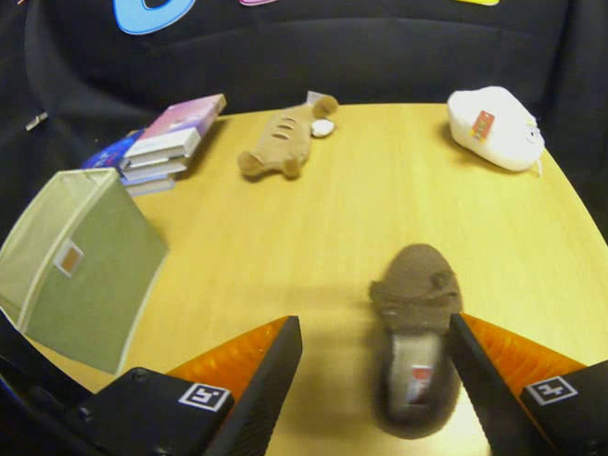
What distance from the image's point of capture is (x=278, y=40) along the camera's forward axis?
643mm

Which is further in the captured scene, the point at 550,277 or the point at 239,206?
the point at 239,206

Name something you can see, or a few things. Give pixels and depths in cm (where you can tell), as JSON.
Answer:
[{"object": "green fabric storage box", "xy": [81, 264]}, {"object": "wooden table", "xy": [331, 227], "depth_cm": 42.9}, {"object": "brown fuzzy shoe", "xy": [416, 338], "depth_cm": 21.6}, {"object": "white plush toy", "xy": [498, 127], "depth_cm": 36.7}, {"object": "tan plush fish", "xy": [283, 142], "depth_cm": 51.6}]

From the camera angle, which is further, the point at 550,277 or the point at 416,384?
the point at 550,277

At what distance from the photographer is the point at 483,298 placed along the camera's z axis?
0.29 meters

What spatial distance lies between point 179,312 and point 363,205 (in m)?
0.32

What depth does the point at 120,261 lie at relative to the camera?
367 millimetres

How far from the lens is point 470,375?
100 millimetres

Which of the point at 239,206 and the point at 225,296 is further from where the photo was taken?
the point at 239,206

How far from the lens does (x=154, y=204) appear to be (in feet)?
1.88

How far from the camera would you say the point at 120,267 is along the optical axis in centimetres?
37.0

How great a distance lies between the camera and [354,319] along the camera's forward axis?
324 millimetres

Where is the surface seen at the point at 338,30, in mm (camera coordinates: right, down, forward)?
(54, -561, 604)

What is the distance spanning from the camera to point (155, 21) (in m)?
0.59

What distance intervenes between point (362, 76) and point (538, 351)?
0.81m

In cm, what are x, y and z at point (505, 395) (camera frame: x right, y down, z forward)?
(5.8, 6.4, 6.7)

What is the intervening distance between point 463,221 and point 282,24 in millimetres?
685

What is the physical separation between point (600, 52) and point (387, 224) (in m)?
0.82
